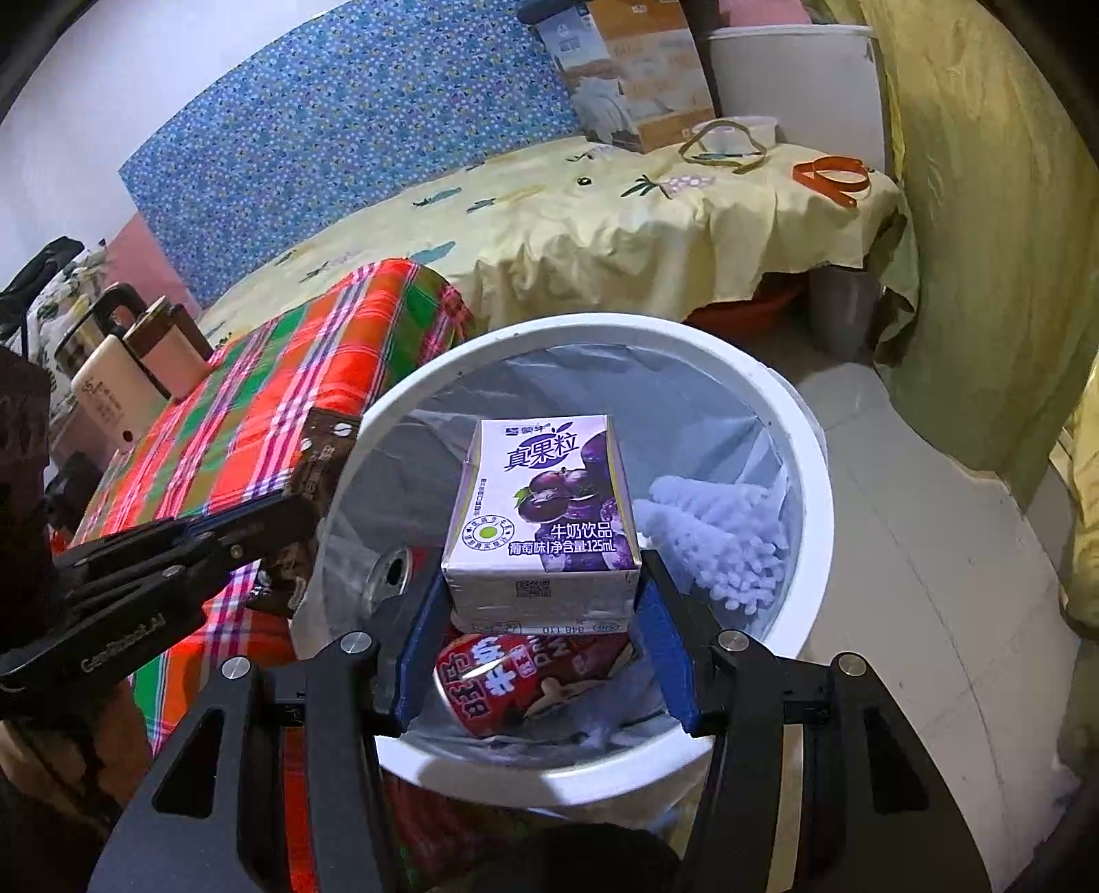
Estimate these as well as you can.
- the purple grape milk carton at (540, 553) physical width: 5 cm
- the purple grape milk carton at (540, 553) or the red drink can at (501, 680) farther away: the red drink can
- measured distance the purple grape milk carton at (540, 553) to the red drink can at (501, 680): 9 cm
